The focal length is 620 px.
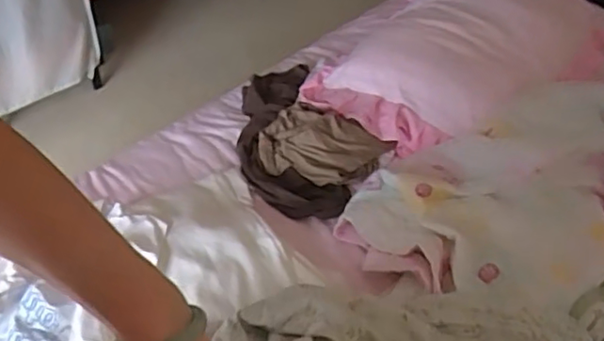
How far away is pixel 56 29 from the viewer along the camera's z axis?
1638mm

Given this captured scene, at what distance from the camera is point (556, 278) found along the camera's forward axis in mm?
929

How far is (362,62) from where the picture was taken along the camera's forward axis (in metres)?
1.283

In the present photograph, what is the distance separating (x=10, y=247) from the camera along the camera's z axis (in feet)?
1.193

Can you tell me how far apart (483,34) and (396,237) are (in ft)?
1.713

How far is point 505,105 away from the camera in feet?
3.733

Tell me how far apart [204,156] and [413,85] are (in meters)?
0.435

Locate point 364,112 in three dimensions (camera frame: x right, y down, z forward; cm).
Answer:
(12.4, -11.5, 122.4)

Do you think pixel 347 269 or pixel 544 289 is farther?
pixel 347 269

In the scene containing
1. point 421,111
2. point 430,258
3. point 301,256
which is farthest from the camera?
point 421,111

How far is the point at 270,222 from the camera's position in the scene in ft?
3.560

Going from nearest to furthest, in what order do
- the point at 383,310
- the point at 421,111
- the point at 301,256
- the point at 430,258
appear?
the point at 383,310 → the point at 430,258 → the point at 301,256 → the point at 421,111

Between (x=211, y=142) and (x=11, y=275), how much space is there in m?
0.428

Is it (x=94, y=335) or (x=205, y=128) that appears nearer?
(x=94, y=335)

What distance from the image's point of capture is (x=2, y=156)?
0.359 metres

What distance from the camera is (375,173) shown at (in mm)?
1104

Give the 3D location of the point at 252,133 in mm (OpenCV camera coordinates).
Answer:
(-97, -73, 1216)

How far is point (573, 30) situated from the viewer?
141.0 centimetres

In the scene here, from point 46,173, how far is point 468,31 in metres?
1.085

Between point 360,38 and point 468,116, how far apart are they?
38.0cm

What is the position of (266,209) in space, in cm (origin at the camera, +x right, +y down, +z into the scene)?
(-6.3, 6.9, 109.5)

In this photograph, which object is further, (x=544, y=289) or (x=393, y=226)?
(x=393, y=226)

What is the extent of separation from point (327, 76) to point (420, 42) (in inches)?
8.03
